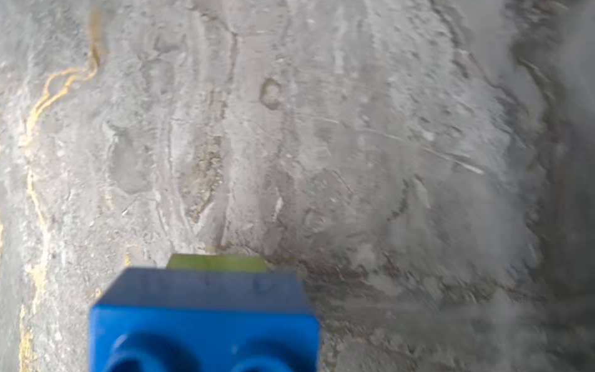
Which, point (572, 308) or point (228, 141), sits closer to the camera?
point (228, 141)

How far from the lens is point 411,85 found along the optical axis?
22.2cm

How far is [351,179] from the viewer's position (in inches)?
8.59

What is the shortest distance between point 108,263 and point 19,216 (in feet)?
0.167

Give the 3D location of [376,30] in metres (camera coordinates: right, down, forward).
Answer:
(0.035, -0.071, 0.218)

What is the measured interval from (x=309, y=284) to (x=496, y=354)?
99 millimetres

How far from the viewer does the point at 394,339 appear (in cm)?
22.5

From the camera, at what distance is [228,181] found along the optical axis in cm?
20.6

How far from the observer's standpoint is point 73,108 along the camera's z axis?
191mm

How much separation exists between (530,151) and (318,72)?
0.110 meters

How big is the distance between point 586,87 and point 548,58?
0.89 inches

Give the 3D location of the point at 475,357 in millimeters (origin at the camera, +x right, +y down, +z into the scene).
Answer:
(85, 80, 233)

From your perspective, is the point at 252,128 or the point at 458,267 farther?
the point at 458,267

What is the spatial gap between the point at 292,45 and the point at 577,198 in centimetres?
15.6

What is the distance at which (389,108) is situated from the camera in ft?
0.723

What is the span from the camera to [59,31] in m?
0.189

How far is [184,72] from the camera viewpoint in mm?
201

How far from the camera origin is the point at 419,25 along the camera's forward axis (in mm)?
222

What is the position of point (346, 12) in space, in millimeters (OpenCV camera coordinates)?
(21, -79, 215)

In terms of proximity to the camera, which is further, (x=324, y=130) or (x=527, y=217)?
(x=527, y=217)

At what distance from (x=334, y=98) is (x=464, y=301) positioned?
0.377ft
